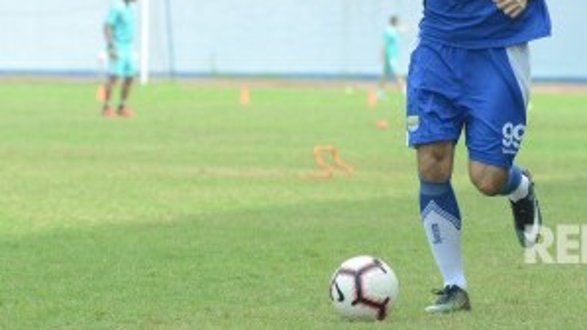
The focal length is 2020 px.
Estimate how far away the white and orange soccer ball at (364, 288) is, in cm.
897.7
